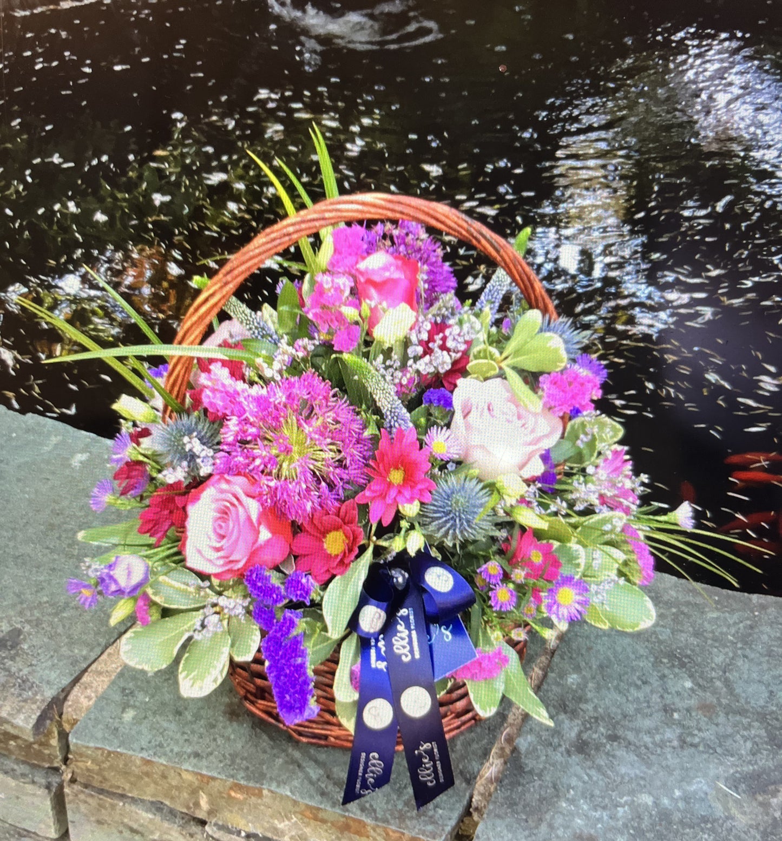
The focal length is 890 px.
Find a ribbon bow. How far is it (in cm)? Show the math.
Pixel: (405, 671)
Endpoints: (415, 804), (420, 553)
Apparent span = √((420 - 415)² + (804 - 553)²) = 251 px
Physical span ≈ 15.6 cm
Depth = focal length · physical span / apparent span = 890 · 15.6 / 251 = 55.3 cm
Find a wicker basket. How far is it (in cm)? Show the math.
Pixel: (182, 373)
Endpoints: (316, 743), (354, 197)
Apparent span = √((354 - 316)² + (743 - 197)²) = 547 px
Physical span ≈ 34.6 cm
Depth = focal length · physical span / apparent span = 890 · 34.6 / 547 = 56.3 cm
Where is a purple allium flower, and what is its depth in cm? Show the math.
Pixel: (288, 439)
Endpoints: (199, 383), (364, 483)
Apparent span = √((364 - 199)² + (483 - 383)²) = 193 px
Physical span ≈ 11.4 cm
Depth = focal length · physical span / apparent span = 890 · 11.4 / 193 = 52.6 cm
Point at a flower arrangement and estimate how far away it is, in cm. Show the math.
Pixel: (375, 492)
Endpoints: (83, 532), (688, 507)
Apparent span = √((688 - 83)² + (532 - 507)²) = 606 px
Physical span ≈ 37.8 cm
Depth = focal length · physical span / apparent span = 890 · 37.8 / 606 = 55.5 cm
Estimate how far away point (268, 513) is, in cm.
52.8
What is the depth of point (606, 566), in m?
0.580
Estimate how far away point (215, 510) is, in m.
0.520
